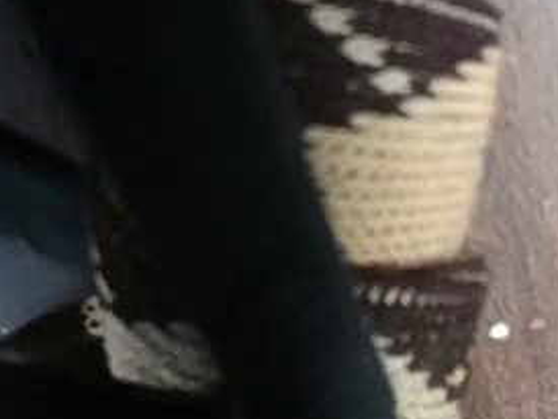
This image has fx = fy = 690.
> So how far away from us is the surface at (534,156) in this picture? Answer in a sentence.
The camera sees the surface at (534,156) at a depth of 3.1in.
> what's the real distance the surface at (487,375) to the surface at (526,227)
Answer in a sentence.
The direct distance between the surface at (487,375) and the surface at (526,227) works out to 0.9in.
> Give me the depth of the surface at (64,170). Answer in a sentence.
In this image, the depth of the surface at (64,170) is roughly 3.1in.
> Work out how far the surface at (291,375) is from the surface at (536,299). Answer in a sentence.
The distance from the surface at (291,375) to the surface at (536,299) is 2.0in.
